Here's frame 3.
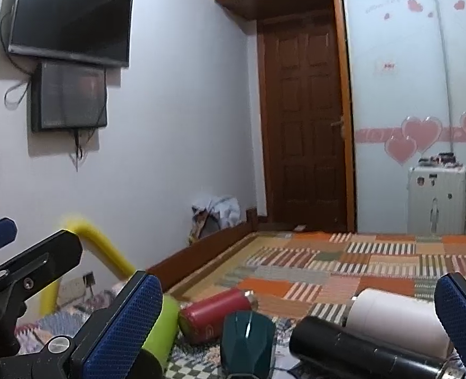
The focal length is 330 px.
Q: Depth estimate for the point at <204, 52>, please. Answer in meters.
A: 2.38
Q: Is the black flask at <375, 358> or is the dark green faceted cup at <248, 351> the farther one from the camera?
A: dark green faceted cup
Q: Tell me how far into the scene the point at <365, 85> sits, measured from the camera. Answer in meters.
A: 2.05
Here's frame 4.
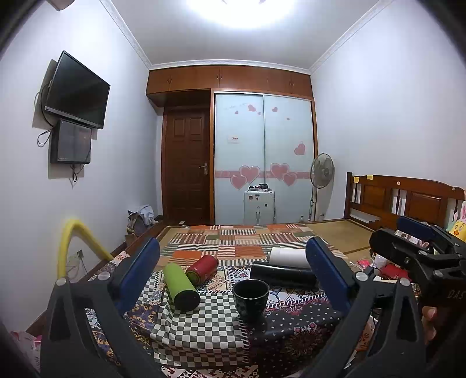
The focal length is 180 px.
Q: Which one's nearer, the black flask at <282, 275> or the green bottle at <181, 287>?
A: green bottle
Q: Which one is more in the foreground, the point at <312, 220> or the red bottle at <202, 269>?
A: red bottle at <202, 269>
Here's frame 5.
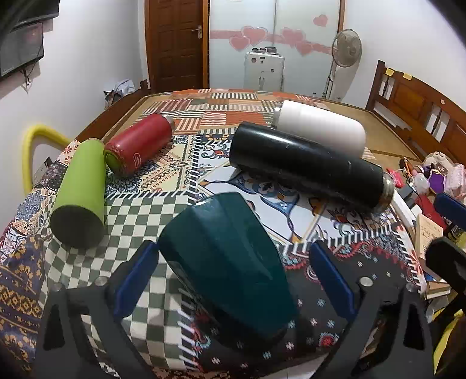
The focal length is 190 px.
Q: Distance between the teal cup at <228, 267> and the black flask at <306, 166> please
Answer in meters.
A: 0.14
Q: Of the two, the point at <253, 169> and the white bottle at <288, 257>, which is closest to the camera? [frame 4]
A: white bottle at <288, 257>
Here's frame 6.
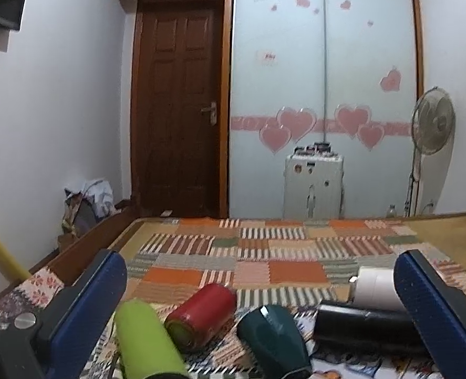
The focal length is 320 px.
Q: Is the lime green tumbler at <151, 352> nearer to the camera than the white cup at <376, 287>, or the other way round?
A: lime green tumbler
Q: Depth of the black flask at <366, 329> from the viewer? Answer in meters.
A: 0.34
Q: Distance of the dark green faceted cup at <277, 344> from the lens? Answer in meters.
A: 0.31
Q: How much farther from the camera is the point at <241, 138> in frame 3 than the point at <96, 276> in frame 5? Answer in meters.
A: 2.81
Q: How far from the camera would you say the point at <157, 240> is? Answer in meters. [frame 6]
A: 1.27
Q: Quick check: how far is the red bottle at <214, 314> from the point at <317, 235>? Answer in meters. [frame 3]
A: 1.15
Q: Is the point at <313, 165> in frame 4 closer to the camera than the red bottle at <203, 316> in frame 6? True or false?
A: False.
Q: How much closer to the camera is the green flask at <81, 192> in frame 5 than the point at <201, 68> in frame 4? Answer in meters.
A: 2.07
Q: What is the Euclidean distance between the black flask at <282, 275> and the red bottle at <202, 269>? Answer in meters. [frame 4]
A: 0.22
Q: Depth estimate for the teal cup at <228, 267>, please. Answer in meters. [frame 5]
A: 0.09
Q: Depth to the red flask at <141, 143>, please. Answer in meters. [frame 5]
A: 0.23
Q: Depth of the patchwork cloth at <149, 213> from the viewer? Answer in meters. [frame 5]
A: 0.20
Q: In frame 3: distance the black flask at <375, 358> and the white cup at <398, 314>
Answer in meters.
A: 0.07
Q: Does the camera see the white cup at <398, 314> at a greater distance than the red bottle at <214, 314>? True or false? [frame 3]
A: False.
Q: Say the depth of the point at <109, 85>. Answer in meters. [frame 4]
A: 1.15
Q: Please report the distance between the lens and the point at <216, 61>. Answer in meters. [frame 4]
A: 2.17
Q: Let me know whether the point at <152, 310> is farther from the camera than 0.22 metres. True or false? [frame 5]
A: False.
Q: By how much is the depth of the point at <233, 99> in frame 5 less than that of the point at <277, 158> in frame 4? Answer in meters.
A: 1.40
